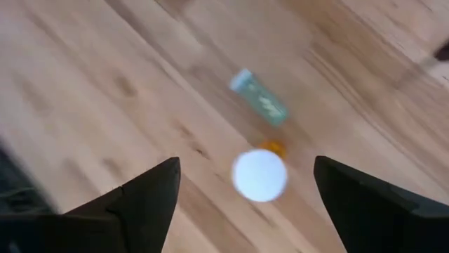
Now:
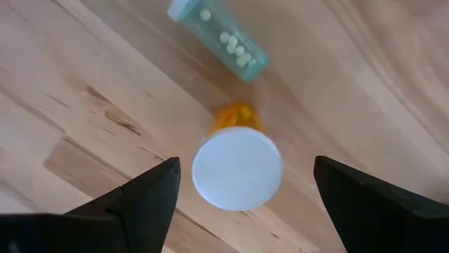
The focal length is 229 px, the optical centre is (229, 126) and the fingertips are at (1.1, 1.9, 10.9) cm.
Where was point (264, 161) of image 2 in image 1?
[274, 170]
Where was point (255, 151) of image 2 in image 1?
[269, 163]
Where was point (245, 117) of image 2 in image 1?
[275, 149]
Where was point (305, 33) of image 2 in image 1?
[314, 97]
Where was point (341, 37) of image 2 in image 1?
[340, 100]
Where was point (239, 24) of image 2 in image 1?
[271, 92]
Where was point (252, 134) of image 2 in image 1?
[268, 153]
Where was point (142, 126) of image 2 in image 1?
[209, 153]
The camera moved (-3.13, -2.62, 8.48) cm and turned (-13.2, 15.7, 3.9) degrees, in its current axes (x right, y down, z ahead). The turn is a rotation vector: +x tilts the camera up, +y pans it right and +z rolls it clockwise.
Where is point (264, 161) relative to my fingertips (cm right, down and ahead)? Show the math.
Match in image 1: (274, 170)
Lens distortion: small
Corrected for the turn = (274, 170) rotated by (13.2, -15.7, -3.9) degrees = (211, 115)
Disparity in x = 211 − 264 = -53 px
Pixels from centre = 211 − 229 = -18 px
Depth = (focal length × move right − pixels from centre × move ahead) ÷ disparity = (229 × (-3.13) − (-18) × 8.48) ÷ (-53) = (-716.77 − (-152.64)) ÷ (-53) = -564.13 ÷ (-53) = 10.6 cm
Right of the camera = (x − centre x) × depth ÷ focal length = (264 − 229) × 10.6 ÷ 229 = 1.6 cm
Down from the camera = (y − centre y) × depth ÷ focal length = (161 − 126) × 10.6 ÷ 229 = 1.6 cm
From the fingertips = (right, down, depth) − fingertips = (1.6, 1.6, 10.6) − (1.1, 1.9, 10.9) = (0.5, -0.3, -0.3) cm
If I closed now, would that point be between the fingertips? yes
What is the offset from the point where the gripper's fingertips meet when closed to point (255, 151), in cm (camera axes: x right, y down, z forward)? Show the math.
Match in image 1: (269, 163)
Lens distortion: small
Corrected for the turn = (269, 163) rotated by (13.2, -15.7, -3.9) degrees = (206, 109)
Disparity in x = 206 − 255 = -49 px
Pixels from centre = 206 − 229 = -23 px
Depth = (focal length × move right − pixels from centre × move ahead) ÷ disparity = (229 × (-3.13) − (-23) × 8.48) ÷ (-49) = (-716.77 − (-195.04)) ÷ (-49) = -521.73 ÷ (-49) = 10.6 cm
Right of the camera = (x − centre x) × depth ÷ focal length = (255 − 229) × 10.6 ÷ 229 = 1.2 cm
Down from the camera = (y − centre y) × depth ÷ focal length = (151 − 126) × 10.6 ÷ 229 = 1.2 cm
From the fingertips = (right, down, depth) − fingertips = (1.2, 1.2, 10.6) − (1.1, 1.9, 10.9) = (0.1, -0.7, -0.3) cm
If I closed now, would that point be between the fingertips? yes
